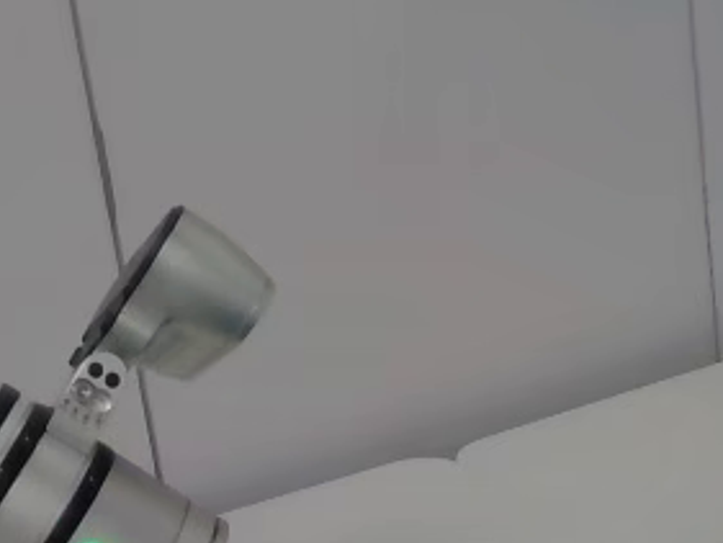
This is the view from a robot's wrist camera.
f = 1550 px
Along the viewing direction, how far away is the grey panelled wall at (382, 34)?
Approximately 90.0 cm

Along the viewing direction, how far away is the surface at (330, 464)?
Approximately 93.8 cm

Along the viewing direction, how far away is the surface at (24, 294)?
Approximately 84.1 cm

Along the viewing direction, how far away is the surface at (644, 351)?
Approximately 102.1 cm

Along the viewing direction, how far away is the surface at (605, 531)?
Approximately 79.6 cm

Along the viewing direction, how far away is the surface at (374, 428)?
Approximately 94.7 cm

